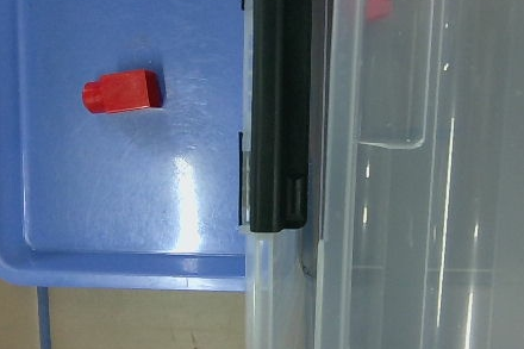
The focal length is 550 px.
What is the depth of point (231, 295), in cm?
49.2
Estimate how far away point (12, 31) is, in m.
0.472
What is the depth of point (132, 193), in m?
0.485
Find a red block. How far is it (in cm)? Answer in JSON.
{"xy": [124, 91], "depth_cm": 45.1}
